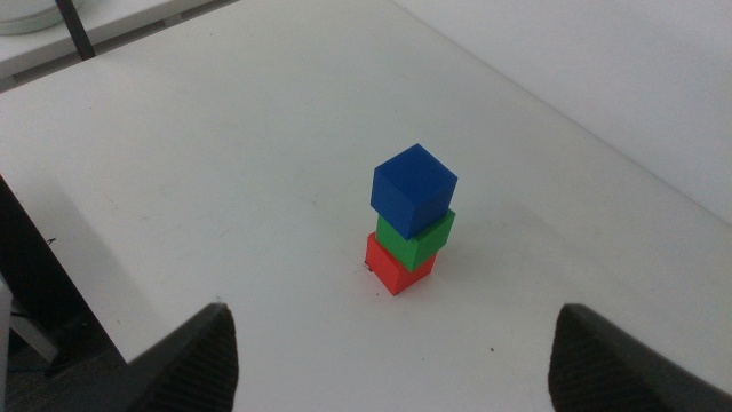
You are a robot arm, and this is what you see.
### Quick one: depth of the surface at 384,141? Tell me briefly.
From the lens, the surface at 384,141 is about 662 millimetres away.

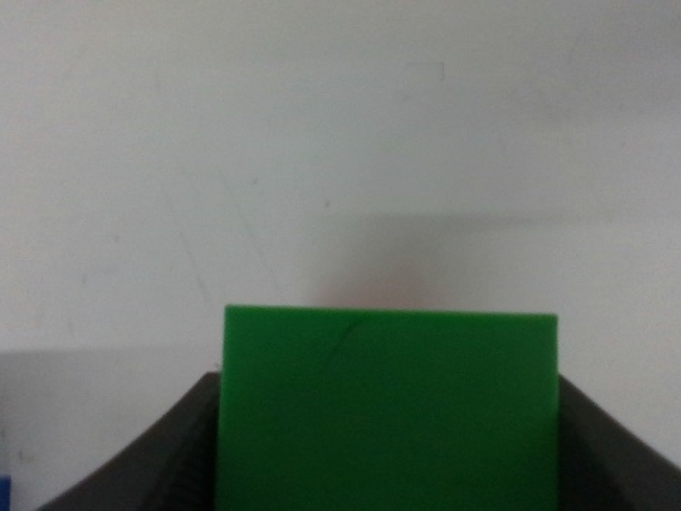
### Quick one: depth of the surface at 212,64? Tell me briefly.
From the lens, the surface at 212,64 is about 257 millimetres away.

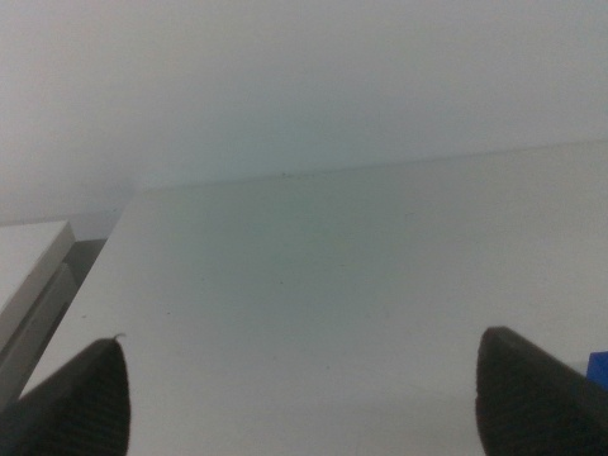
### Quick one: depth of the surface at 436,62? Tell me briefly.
From the lens, the surface at 436,62 is about 584 millimetres away.

